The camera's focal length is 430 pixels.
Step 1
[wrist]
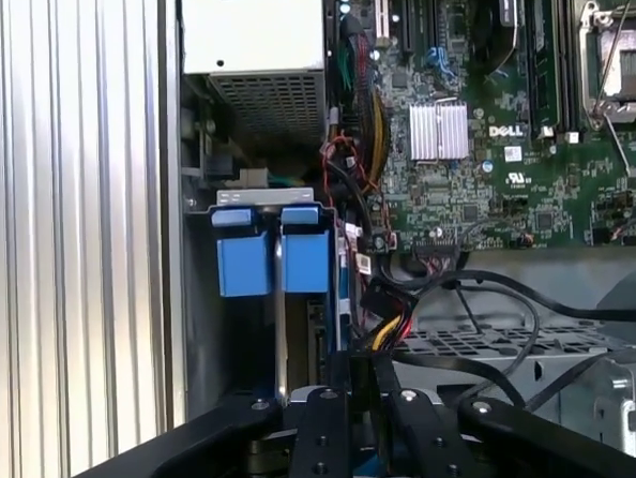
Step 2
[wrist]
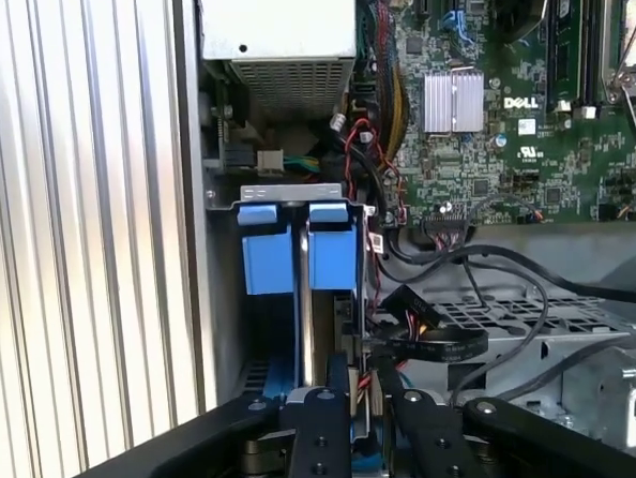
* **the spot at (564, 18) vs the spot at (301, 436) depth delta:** 212 mm.
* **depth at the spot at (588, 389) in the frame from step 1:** 217 mm.
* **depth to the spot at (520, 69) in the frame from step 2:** 316 mm.
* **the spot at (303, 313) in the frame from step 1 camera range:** 198 mm.
